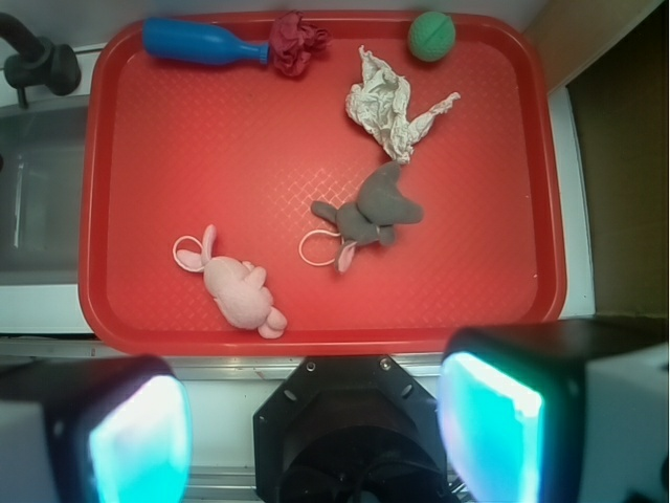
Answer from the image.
> Camera-to-spot at pixel (275,154) range?
approximately 31.0 centimeters
> Camera-to-spot at pixel (342,25) range?
approximately 31.0 centimeters
> From this vantage point, how far off is the spot at pixel (508,211)?
approximately 30.8 centimeters
> Taking depth into account, what's the distance between the spot at pixel (115,350) and the spot at pixel (508,211)?
approximately 37.4 centimeters
> So how far away from us is the spot at pixel (115,350) in this picture?
approximately 29.8 centimeters
> Range to the spot at pixel (375,25)?
approximately 30.9 centimeters
> please estimate depth for the spot at pixel (518,232)
approximately 30.6 centimeters
